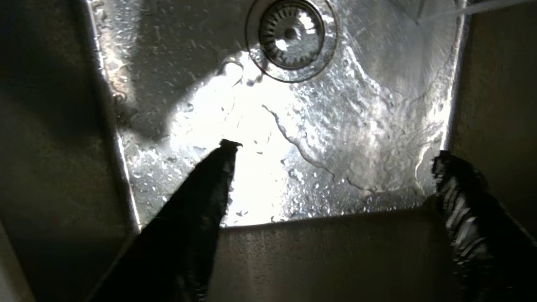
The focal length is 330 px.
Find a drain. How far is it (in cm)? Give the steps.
Pixel: (290, 23)
Opposite edges: (246, 39), (336, 39)
Size in pixels = 336 - 246 = 90 px
True size ≈ 11.3 cm
Depth = focal length · true size / size in pixels = 330 · 11.3 / 90 = 41.4 cm
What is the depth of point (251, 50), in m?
0.407
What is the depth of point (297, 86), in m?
0.440
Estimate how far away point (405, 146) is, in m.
0.514
